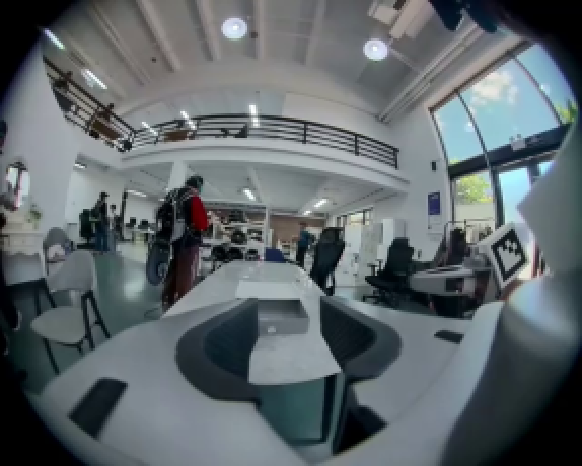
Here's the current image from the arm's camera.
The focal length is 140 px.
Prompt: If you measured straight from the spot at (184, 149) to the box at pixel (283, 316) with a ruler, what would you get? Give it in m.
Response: around 3.54 m

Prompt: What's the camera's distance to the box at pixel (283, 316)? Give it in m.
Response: around 0.45 m

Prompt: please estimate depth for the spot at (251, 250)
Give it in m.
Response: around 2.77 m

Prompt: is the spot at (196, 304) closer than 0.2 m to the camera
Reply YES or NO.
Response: NO

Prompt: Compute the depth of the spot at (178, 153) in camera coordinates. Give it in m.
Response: around 2.23 m

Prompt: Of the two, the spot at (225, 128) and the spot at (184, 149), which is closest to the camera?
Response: the spot at (184, 149)

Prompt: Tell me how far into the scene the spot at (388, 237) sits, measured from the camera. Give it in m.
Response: around 2.97 m

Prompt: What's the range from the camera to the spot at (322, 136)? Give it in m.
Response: around 2.72 m

